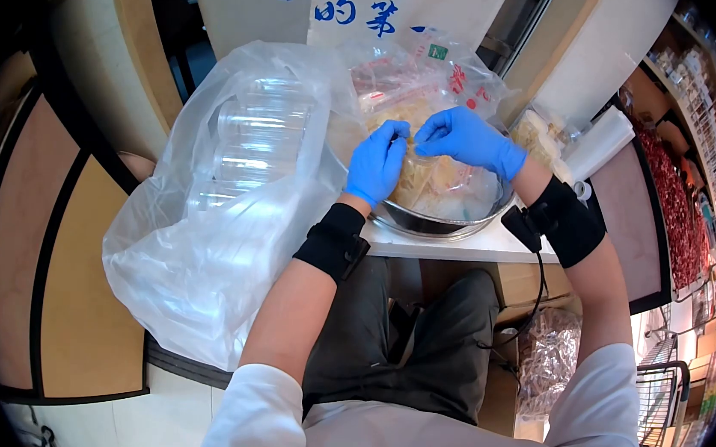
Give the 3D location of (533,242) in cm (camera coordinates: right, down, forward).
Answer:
(24.4, 2.5, 30.6)

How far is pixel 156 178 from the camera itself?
0.338 metres

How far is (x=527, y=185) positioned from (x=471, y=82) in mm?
367

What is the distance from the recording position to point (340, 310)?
47.6 cm

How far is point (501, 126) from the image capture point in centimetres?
56.4

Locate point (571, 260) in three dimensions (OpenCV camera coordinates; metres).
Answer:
(0.267, 0.044, 0.246)

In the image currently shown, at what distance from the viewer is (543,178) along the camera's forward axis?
0.824ft

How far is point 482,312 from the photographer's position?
51.4 cm

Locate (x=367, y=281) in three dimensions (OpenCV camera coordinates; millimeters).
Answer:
(18, 114, 505)

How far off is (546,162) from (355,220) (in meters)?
0.456

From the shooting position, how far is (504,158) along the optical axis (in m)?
0.268

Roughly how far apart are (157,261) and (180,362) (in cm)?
85.3

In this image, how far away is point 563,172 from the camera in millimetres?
424

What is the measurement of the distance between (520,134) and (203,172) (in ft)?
2.253

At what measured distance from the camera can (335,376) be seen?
420mm

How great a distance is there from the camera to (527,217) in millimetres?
296

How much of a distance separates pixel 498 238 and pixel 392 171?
32.6 centimetres

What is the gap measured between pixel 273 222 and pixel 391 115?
1.204 feet
